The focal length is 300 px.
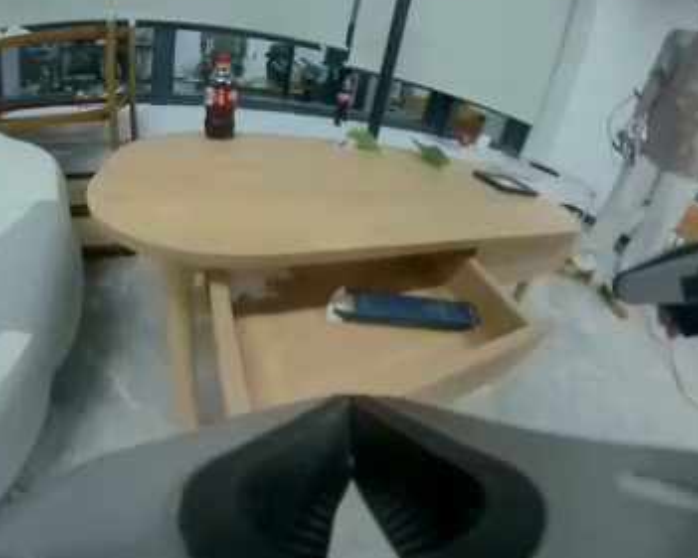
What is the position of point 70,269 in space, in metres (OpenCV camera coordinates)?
(-0.478, -0.003, 0.407)

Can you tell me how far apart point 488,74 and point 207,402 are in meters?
2.19

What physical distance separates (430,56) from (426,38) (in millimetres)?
103

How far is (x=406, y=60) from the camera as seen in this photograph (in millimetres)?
1319

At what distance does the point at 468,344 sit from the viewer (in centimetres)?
36.2

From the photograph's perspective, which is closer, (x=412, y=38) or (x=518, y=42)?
(x=412, y=38)

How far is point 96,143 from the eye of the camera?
82.2cm

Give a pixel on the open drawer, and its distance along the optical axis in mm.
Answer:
(356, 340), 326 mm

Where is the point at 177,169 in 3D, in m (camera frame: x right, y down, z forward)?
(-0.231, -0.143, 0.352)

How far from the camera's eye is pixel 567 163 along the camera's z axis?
217.5cm

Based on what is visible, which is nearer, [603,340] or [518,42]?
[603,340]

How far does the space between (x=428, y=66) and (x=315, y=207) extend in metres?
1.59

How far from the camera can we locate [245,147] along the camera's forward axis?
49.0cm

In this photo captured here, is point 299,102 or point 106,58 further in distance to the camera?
point 299,102

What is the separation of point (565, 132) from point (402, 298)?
101.44 inches

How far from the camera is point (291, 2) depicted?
3.101 feet

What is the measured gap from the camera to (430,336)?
0.36 meters

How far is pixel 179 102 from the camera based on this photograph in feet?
3.62
